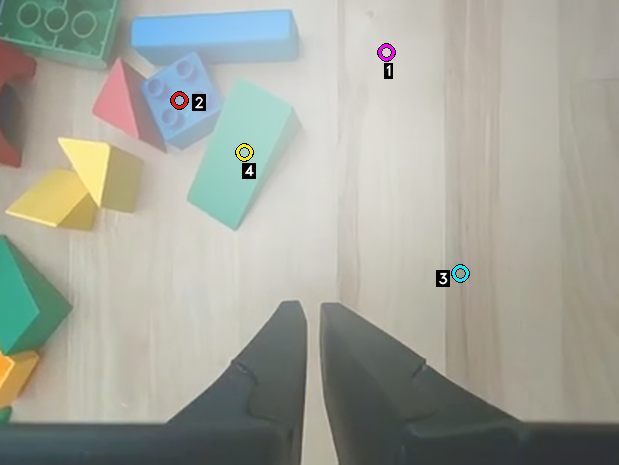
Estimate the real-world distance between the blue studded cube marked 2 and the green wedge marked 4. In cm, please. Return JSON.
{"estimate_cm": 4.1}
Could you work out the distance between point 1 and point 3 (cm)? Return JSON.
{"estimate_cm": 10.6}
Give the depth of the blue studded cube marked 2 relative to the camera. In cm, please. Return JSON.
{"estimate_cm": 22.2}
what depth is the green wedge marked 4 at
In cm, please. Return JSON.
{"estimate_cm": 21.7}
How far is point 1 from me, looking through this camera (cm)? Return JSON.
{"estimate_cm": 23.0}
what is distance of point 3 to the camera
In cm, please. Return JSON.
{"estimate_cm": 22.0}
